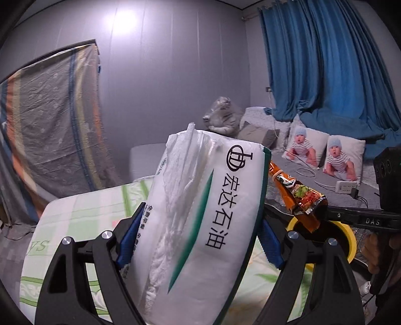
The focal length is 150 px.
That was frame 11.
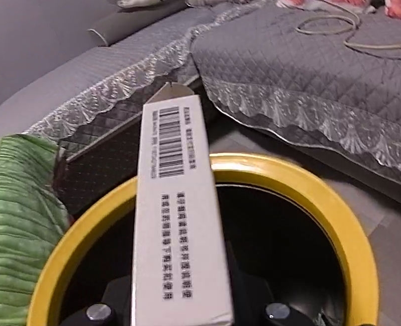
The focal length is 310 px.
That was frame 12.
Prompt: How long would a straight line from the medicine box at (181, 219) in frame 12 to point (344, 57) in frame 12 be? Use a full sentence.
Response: Going straight from the medicine box at (181, 219) in frame 12 to point (344, 57) in frame 12 covers 635 millimetres.

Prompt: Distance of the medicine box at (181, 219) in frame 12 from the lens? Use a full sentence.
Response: Judging by eye, the medicine box at (181, 219) in frame 12 is 86 millimetres from the camera.

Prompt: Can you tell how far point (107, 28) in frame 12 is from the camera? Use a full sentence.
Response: Point (107, 28) in frame 12 is at a depth of 1592 millimetres.

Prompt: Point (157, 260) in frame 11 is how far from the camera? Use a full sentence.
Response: Point (157, 260) in frame 11 has a depth from the camera of 66 millimetres.

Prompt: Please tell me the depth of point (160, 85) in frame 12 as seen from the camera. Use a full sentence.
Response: The camera is separated from point (160, 85) in frame 12 by 1072 millimetres.

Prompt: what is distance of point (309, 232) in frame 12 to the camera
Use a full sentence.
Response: From the lens, point (309, 232) in frame 12 is about 234 millimetres away.

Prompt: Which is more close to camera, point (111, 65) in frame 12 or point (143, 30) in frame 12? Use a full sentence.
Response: From the camera's viewpoint, the closer of point (111, 65) in frame 12 and point (143, 30) in frame 12 is point (111, 65) in frame 12.

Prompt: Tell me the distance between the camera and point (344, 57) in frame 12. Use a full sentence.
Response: The distance between the lens and point (344, 57) in frame 12 is 579 millimetres.

